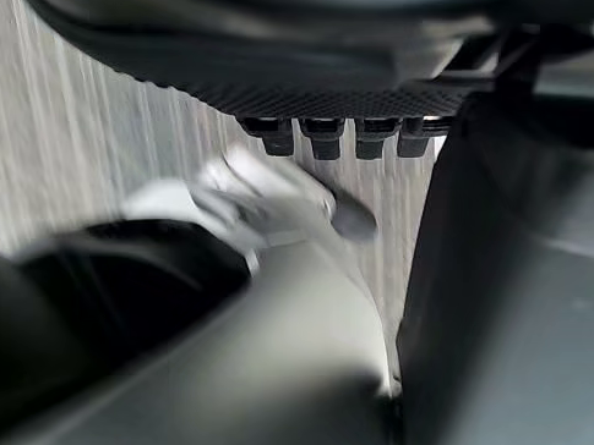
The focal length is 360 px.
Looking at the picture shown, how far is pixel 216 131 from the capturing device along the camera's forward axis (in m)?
0.603

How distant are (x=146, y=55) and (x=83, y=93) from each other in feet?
2.094

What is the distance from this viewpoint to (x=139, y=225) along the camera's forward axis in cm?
9.8

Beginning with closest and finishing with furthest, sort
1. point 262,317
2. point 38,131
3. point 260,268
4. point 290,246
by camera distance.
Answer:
point 262,317 → point 260,268 → point 290,246 → point 38,131

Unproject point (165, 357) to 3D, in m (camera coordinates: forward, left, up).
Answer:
(0.068, 0.022, -0.023)

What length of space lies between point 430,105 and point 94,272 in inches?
2.81

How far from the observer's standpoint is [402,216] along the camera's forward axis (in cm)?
62.2

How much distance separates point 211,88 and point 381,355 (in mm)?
68

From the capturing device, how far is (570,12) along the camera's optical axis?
0.127ft

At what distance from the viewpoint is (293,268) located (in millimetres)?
128

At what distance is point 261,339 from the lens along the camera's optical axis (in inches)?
3.04

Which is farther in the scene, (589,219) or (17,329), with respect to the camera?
(17,329)

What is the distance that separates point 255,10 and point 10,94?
710mm

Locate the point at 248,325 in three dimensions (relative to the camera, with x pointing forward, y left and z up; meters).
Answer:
(0.079, 0.010, -0.022)

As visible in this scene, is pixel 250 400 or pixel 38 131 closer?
pixel 250 400

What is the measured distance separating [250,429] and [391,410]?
1.14 inches

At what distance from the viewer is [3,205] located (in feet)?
2.037

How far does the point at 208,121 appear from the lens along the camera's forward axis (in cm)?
60.0

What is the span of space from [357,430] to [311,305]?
1.80 inches

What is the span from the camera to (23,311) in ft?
0.228

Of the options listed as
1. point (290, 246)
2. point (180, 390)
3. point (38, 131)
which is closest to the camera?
point (180, 390)

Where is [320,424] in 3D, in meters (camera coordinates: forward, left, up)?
(0.066, -0.004, -0.036)
